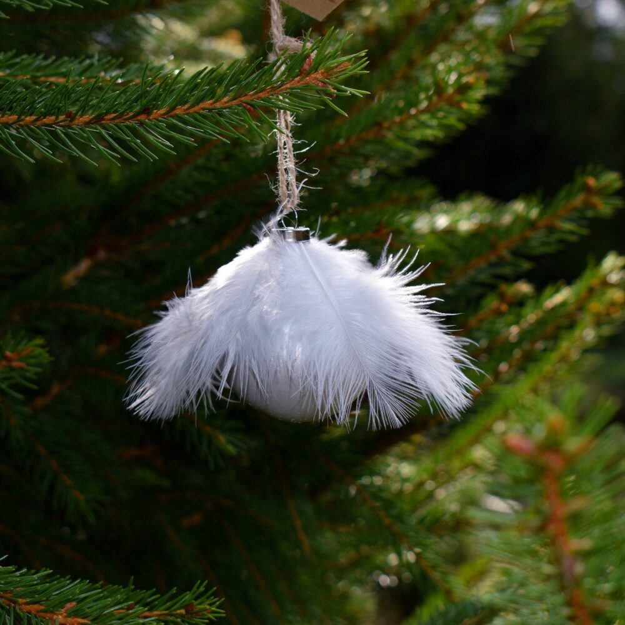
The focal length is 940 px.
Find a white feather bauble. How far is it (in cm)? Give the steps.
Location: (302, 338)
Edge pixels: (137, 343), (460, 340)
Apparent size = √((460 - 137)² + (343 - 340)²) = 323 px
True size ≈ 12.0 cm
Depth = focal length × true size / apparent size = 940 × 12.0 / 323 = 34.9 cm
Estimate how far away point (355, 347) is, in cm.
34.1
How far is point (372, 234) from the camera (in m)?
0.42
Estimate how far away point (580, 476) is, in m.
0.29
